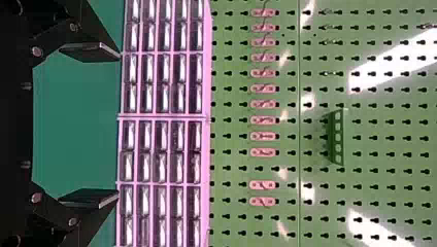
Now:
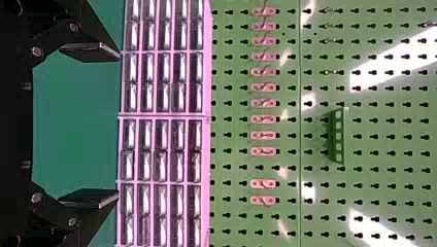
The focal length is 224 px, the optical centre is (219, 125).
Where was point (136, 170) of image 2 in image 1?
[136, 171]
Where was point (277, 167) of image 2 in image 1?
[277, 168]
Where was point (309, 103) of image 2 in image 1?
[309, 104]
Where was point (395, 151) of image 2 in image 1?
[394, 152]
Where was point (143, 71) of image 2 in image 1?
[143, 72]
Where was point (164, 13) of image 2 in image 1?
[164, 14]
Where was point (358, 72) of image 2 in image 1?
[357, 73]
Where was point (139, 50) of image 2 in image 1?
[139, 52]
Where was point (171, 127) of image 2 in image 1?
[171, 128]
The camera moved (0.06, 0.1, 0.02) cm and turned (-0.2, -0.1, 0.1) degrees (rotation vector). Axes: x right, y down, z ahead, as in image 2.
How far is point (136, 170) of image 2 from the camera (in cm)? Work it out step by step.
In image 1: (136, 171)
Lens distortion: small
Without the rotation = (136, 171) rotated by (0.2, 0.1, -0.1) degrees = (137, 170)
Shift in x = 137 − 136 = 1 px, too small to triangulate
Depth ≈ 54.7 cm
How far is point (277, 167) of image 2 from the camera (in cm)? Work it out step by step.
In image 1: (277, 168)
Lens distortion: small
Without the rotation = (277, 168) rotated by (0.2, 0.1, -0.1) degrees = (277, 167)
Shift in x = 277 − 277 = 0 px, too small to triangulate
Depth ≈ 70.8 cm
